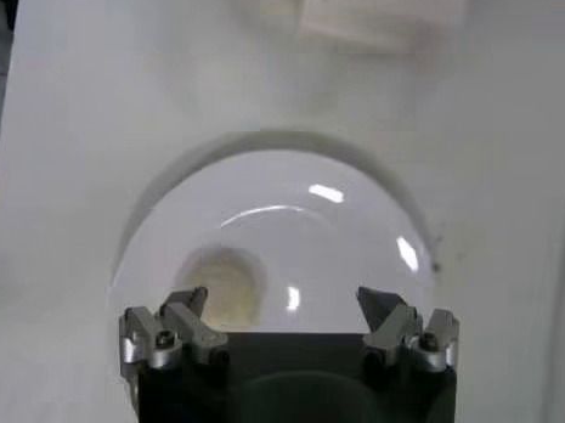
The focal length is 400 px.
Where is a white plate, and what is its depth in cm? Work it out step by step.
Pixel: (280, 226)
Edges: (130, 241), (422, 241)
Size in the image = 422 - 130 = 292 px
Physical size ≈ 27.6 cm
Depth = focal length · physical size / size in the image = 400 · 27.6 / 292 = 37.8 cm
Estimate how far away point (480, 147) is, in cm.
40.7
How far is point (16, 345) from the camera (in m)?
0.36
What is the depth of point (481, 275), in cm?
41.0
